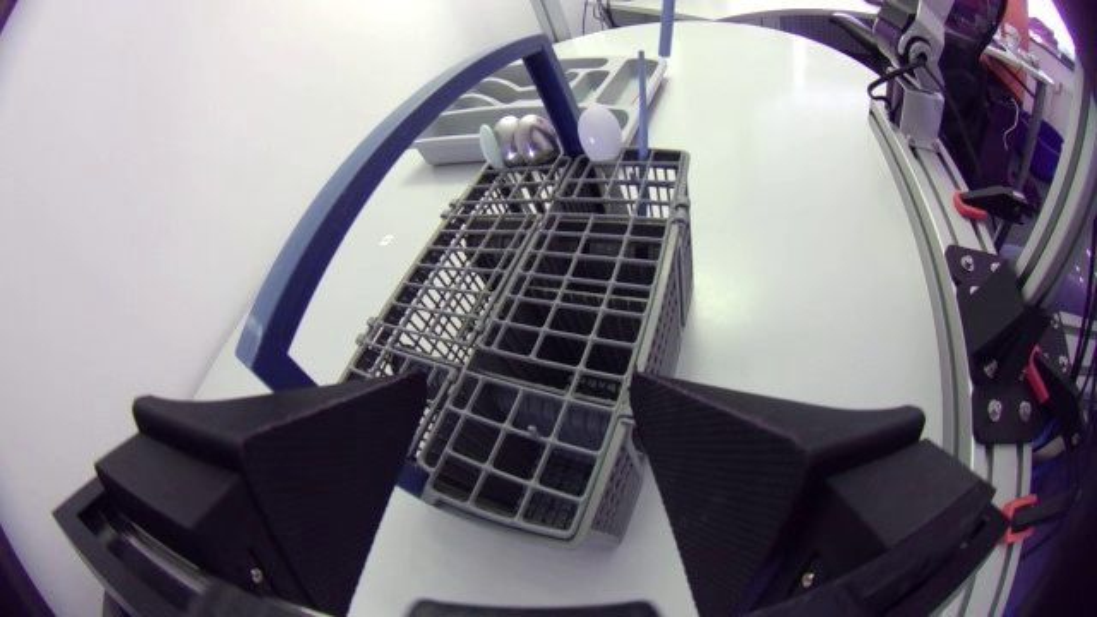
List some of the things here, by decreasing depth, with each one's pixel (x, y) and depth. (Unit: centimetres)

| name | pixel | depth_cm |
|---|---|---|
| metal spoon | [504, 129] | 25.0 |
| metal spoon | [535, 141] | 24.8 |

